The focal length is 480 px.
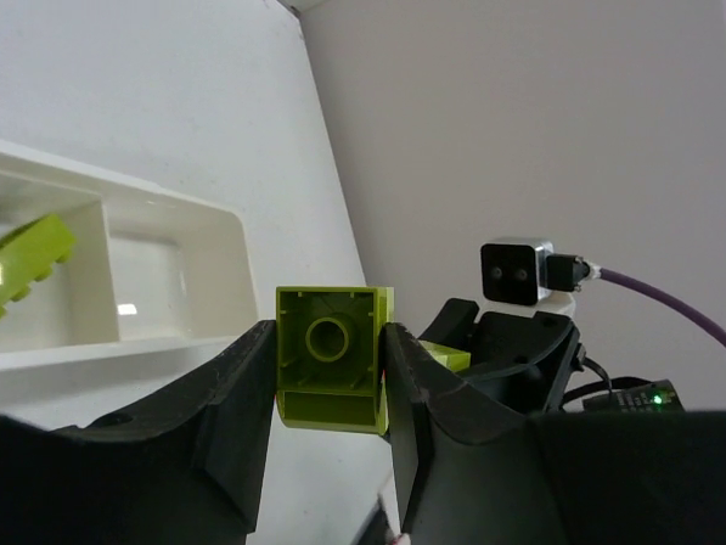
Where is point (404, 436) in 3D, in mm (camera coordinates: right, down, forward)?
(9, 34, 99)

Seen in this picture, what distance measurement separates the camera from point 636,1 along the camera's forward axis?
630 millimetres

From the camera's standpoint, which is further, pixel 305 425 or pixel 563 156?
pixel 563 156

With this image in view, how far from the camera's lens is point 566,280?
0.299 metres

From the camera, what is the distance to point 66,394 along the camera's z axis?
261 mm

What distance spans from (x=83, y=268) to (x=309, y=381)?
0.188 metres

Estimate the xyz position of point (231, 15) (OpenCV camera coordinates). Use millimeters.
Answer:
(-151, -296, 545)

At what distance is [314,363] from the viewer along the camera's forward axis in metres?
0.149

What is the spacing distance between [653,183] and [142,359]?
0.654 meters

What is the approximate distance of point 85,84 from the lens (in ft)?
1.068

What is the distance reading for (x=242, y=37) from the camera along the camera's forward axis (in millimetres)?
553

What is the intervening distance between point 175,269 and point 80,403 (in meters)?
0.122

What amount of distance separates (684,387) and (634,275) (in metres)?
0.165

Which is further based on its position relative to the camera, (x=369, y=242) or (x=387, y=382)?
(x=369, y=242)

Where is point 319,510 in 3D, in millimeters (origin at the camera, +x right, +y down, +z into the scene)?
(-44, 236, 466)

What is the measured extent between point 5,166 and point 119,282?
0.375 ft

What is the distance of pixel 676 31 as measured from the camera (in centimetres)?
62.0

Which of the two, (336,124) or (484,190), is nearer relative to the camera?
(484,190)

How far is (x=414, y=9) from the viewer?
72.5 centimetres

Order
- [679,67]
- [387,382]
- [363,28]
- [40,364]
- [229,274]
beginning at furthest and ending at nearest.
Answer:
1. [363,28]
2. [679,67]
3. [229,274]
4. [40,364]
5. [387,382]

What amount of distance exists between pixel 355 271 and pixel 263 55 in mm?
316

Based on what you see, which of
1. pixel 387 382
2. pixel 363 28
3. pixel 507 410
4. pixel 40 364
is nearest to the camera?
pixel 507 410

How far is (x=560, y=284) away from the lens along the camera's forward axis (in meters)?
0.301
